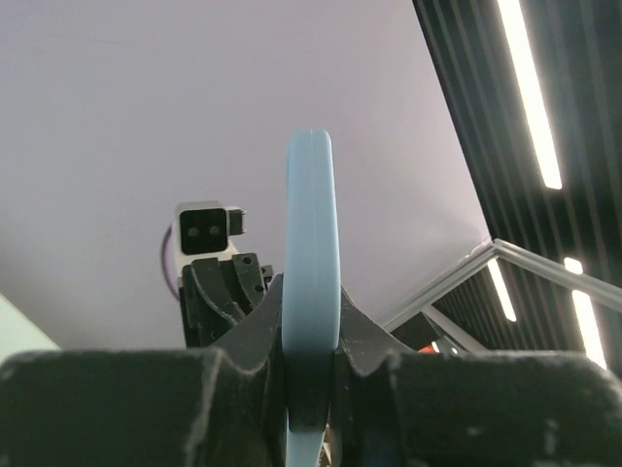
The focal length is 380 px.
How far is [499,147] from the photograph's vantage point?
2.504 meters

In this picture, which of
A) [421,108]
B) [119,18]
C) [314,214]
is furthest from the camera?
[421,108]

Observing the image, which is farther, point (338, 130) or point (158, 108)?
point (338, 130)

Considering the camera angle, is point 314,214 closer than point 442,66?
Yes

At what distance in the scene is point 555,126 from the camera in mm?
2006

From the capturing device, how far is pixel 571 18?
163.2 centimetres

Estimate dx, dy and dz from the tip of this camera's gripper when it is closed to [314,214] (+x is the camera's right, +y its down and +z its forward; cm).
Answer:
(0.2, -2.2, -5.4)

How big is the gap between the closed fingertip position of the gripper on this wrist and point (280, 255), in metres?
0.686

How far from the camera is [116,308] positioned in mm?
759

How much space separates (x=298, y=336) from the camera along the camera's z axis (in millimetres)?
83

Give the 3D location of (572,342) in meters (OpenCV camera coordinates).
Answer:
(2.129, 0.902, 3.034)

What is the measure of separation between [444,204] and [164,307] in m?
0.684

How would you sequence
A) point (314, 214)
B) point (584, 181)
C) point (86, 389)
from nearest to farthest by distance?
point (86, 389), point (314, 214), point (584, 181)

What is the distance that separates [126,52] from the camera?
0.637m

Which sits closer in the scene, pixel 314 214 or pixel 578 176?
pixel 314 214

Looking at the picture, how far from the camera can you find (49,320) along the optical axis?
723 millimetres

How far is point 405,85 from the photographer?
79.6 centimetres

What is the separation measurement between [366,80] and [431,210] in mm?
344

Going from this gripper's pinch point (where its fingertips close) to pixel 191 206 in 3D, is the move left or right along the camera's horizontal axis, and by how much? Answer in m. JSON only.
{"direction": "left", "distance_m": 0.100}

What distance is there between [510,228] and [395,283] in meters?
2.345

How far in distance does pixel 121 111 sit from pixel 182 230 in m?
0.468

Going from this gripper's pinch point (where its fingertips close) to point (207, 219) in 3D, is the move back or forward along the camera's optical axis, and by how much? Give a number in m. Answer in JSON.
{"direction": "forward", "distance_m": 0.169}

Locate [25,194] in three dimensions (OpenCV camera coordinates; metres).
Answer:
(-0.501, -0.067, 0.652)

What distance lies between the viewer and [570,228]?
2315 mm

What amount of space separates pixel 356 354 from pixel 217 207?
0.269 metres

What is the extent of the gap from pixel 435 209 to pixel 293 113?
41.7 centimetres

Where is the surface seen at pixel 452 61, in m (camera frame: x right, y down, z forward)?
(0.921, -1.125, 2.470)
